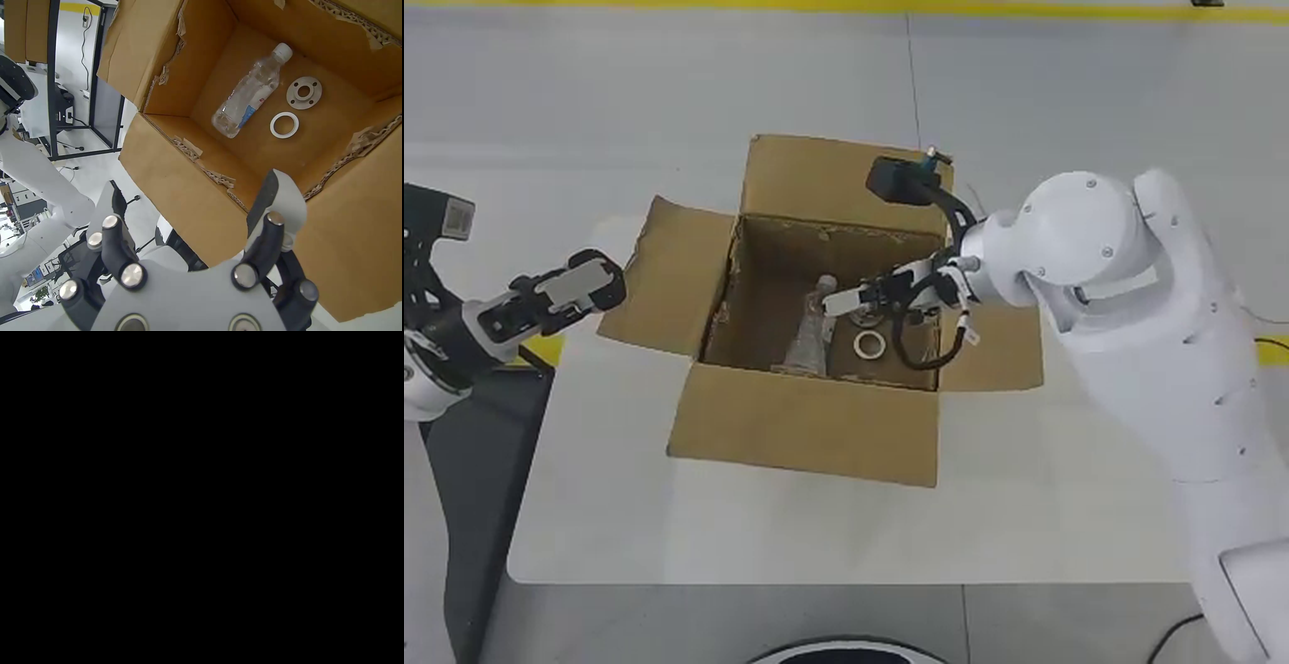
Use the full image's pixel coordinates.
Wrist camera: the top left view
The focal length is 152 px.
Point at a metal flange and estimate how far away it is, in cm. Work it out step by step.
Location: (304, 93)
Edge pixels: (293, 80), (314, 105)
Size in pixels = √((314 - 293)² + (105 - 80)²) = 33 px
True size ≈ 5.9 cm
Distance = focal length × true size / size in pixels = 152 × 5.9 / 33 = 27.2 cm
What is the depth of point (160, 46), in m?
0.238
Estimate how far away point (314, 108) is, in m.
0.262
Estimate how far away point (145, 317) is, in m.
0.048
